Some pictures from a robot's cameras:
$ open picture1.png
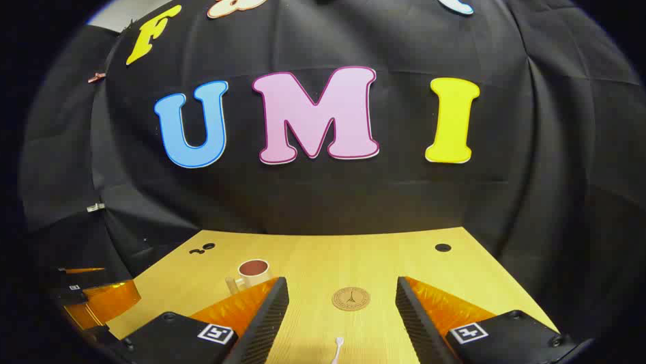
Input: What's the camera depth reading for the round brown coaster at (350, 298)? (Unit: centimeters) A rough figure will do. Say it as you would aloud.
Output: Forty-three centimetres
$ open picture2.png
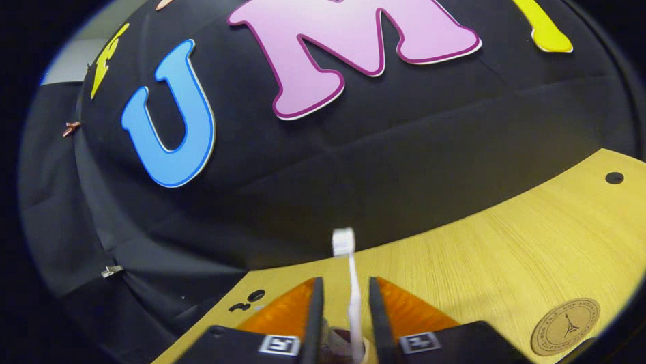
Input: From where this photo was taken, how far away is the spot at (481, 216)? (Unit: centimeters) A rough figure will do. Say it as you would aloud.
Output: Thirty-five centimetres
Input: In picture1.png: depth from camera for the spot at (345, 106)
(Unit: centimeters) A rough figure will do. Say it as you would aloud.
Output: Fifty-nine centimetres
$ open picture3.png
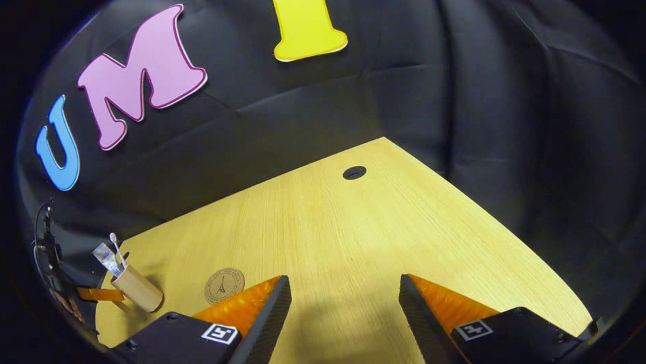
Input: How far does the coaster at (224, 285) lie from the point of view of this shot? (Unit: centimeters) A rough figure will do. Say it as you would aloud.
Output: Thirty centimetres
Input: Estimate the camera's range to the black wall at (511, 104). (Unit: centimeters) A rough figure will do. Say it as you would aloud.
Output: Thirty-seven centimetres
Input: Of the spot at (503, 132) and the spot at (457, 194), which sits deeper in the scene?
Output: The spot at (503, 132)
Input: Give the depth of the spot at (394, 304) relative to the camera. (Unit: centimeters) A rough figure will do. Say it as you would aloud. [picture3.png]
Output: Twenty centimetres
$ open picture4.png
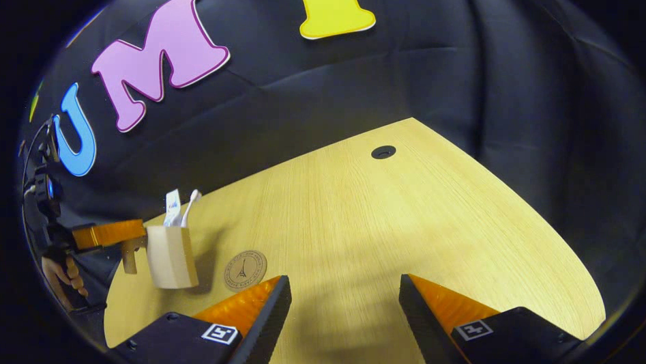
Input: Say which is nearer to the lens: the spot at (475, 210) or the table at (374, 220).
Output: The spot at (475, 210)
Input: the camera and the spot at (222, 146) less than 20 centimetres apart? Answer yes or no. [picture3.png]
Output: No
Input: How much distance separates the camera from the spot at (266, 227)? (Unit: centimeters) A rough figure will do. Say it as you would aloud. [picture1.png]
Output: Eighty centimetres
